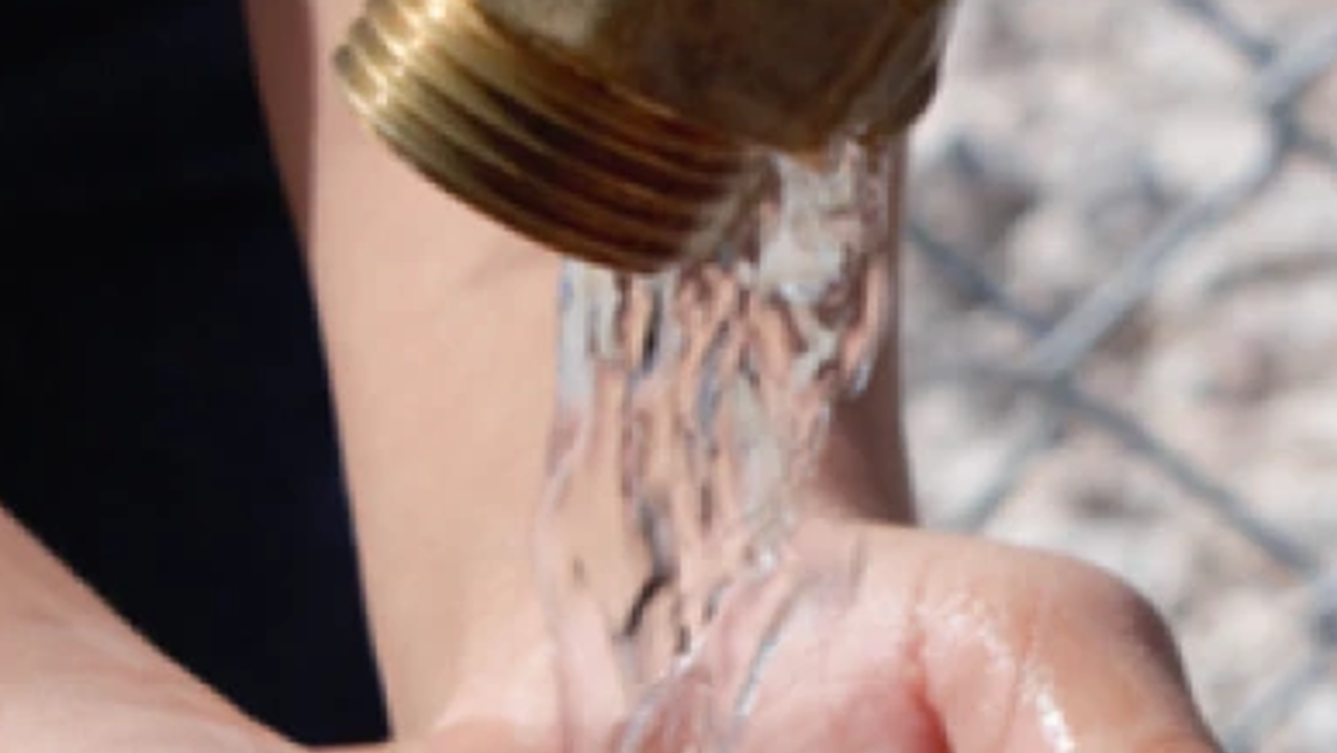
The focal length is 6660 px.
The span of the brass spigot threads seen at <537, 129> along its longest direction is 26 mm.
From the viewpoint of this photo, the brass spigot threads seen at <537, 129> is 409 mm away.
